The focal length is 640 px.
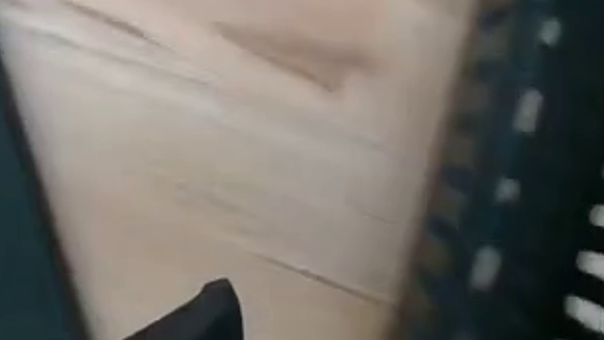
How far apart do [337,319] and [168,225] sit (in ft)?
0.189

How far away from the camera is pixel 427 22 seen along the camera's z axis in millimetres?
187

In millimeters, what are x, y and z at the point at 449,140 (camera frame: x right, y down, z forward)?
(45, -9, 188)

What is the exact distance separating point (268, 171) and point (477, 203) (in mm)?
61

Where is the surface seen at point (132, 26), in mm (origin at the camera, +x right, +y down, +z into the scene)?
(-46, -39, 181)

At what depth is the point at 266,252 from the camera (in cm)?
18.9

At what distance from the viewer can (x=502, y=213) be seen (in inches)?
7.08

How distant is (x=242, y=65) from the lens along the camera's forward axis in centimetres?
18.4

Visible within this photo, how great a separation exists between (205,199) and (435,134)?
7.1 cm

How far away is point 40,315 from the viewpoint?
0.582 feet

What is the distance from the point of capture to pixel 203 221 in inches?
7.34

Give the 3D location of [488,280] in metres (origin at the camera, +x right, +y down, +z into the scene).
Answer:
(0.055, 0.032, 0.181)

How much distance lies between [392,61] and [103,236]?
0.318 ft

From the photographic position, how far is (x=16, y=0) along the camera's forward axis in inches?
6.97

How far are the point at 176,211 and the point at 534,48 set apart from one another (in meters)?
0.111

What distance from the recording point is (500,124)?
0.175 m

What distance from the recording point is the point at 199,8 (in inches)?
7.16

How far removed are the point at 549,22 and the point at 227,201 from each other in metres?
0.107
